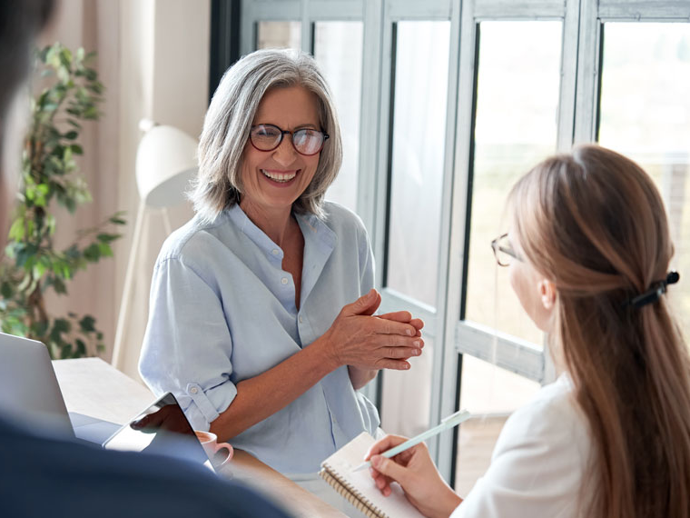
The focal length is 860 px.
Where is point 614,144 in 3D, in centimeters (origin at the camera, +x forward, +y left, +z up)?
(213, -67, 29)

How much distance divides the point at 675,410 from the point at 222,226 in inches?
41.4

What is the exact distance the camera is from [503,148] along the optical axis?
251cm

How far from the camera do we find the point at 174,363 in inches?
66.9

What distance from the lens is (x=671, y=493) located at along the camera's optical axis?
40.5 inches

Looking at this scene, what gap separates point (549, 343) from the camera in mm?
1126

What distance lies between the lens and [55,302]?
4181 mm

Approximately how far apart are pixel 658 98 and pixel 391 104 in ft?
3.66

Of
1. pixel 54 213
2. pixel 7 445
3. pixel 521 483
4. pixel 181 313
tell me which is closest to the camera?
pixel 7 445

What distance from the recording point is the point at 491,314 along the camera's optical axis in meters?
2.58

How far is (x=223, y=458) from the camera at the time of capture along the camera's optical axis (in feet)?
5.01

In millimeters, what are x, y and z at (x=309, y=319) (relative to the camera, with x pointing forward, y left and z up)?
(1854, 78, -131)

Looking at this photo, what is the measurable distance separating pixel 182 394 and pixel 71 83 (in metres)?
2.35

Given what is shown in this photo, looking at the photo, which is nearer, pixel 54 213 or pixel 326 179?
pixel 326 179

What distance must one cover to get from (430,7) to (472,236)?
74 centimetres

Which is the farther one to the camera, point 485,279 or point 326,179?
point 485,279

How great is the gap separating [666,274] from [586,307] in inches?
4.3

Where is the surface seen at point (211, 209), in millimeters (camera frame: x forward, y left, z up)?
(1829, 284, 106)

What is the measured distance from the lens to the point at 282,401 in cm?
171

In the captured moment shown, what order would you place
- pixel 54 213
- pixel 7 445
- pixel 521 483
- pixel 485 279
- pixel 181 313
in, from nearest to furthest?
pixel 7 445 < pixel 521 483 < pixel 181 313 < pixel 485 279 < pixel 54 213

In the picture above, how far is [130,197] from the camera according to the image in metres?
4.02

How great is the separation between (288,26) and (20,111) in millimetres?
3361
